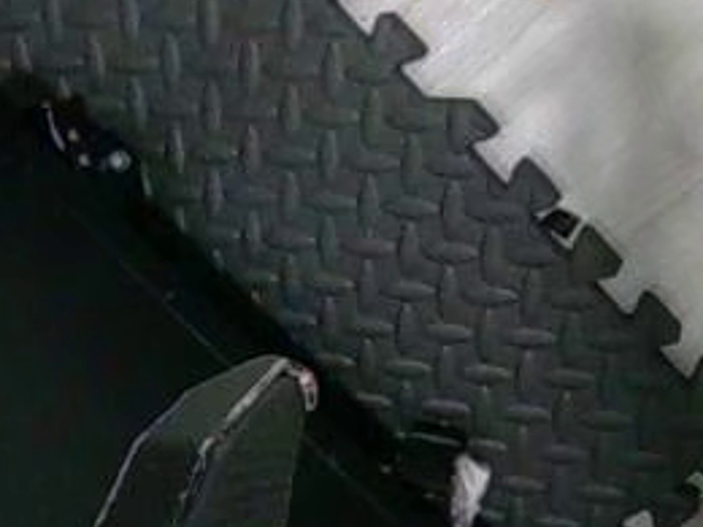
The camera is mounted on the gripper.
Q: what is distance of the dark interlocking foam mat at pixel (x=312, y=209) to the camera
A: The camera is 63.8 cm from the dark interlocking foam mat at pixel (x=312, y=209).
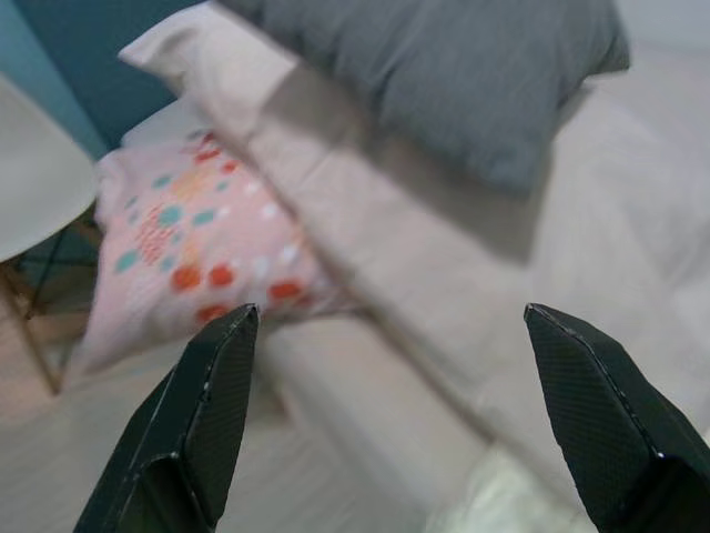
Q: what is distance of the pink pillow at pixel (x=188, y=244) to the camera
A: The camera is 53.7 cm from the pink pillow at pixel (x=188, y=244).
